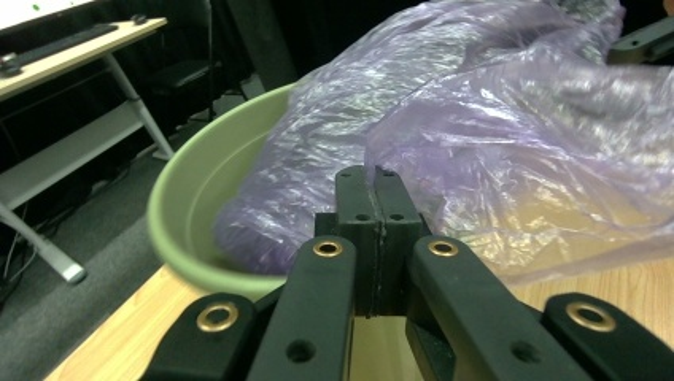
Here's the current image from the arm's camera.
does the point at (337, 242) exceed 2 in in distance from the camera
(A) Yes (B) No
A
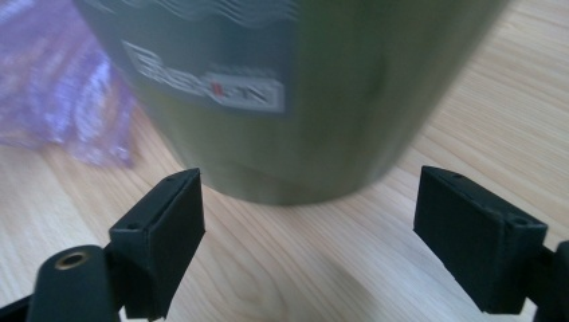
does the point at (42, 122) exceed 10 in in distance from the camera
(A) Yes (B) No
B
